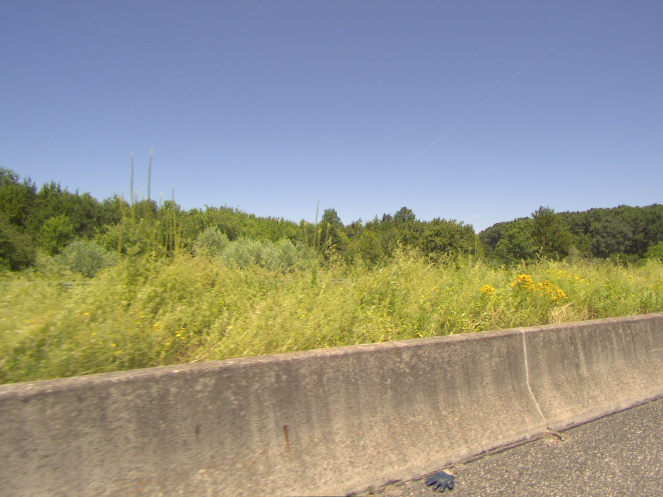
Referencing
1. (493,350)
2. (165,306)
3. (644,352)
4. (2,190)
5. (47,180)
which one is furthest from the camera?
(47,180)

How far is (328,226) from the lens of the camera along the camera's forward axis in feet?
176

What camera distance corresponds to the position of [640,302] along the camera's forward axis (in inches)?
219

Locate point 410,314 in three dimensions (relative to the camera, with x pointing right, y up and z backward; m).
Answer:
(0.77, -0.62, -4.00)

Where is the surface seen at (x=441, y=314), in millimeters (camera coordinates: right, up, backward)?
(1073, -620, -3954)

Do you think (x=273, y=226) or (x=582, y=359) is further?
(x=273, y=226)

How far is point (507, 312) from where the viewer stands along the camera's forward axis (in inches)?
171

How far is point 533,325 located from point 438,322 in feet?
2.78

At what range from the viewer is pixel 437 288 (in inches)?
170

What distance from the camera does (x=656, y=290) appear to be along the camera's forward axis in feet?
19.9

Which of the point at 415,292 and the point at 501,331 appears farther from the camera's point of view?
the point at 415,292

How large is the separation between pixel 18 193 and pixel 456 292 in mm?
59374

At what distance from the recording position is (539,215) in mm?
69202

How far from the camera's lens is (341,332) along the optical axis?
3.09 metres

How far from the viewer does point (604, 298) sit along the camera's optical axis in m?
5.29

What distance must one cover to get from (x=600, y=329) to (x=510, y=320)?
89 cm

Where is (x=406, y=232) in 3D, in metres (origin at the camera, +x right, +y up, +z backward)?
(10.25, 2.07, -55.63)

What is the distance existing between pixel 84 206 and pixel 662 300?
190ft

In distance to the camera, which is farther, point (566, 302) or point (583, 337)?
point (566, 302)

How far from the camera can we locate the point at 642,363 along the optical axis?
4.58 meters

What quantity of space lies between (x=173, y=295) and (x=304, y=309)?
1.13 meters

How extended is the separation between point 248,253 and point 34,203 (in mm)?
40202

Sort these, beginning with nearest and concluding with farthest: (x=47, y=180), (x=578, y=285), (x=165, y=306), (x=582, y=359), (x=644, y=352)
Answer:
1. (x=165, y=306)
2. (x=582, y=359)
3. (x=644, y=352)
4. (x=578, y=285)
5. (x=47, y=180)
